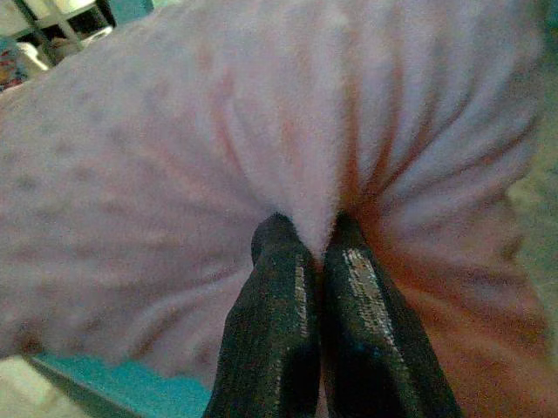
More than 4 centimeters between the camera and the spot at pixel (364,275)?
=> yes
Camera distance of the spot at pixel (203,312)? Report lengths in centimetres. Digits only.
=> 11.7
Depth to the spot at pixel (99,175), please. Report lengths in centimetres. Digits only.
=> 12.2
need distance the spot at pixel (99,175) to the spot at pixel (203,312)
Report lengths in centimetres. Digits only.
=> 5.8
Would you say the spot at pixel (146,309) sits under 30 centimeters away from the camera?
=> yes
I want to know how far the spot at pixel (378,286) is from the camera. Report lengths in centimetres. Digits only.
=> 6.7
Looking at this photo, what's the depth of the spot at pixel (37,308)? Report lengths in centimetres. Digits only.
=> 13.0
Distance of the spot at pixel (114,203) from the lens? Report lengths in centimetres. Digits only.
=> 11.8
